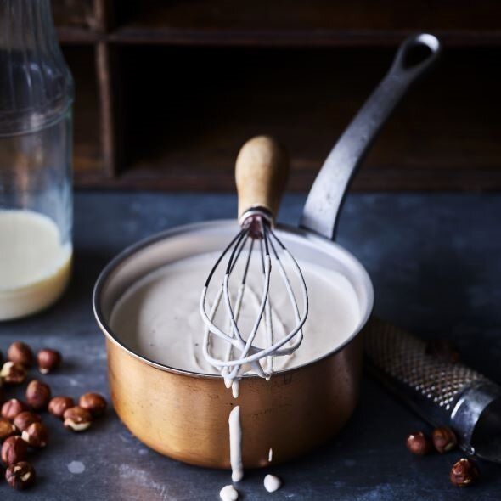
the copper saucepan/the pan rim farther from lens ... the pan rim
the whisk camera depth ... 75 cm
the hazelnut near [442, 350] z-depth ... 73 cm
true distance the whisk near [271, 255] to the copper saucepan near [293, 391] ... 12 cm
estimated 3D distance, the spot at [2, 383] to the pan rim near [209, 224] ... 14 cm
3D dist the hazelnut near [442, 350] to the spot at [407, 299] ... 8 cm
the spot at [64, 402] camera distance ... 72 cm
the spot at [2, 383] z-depth ... 74 cm
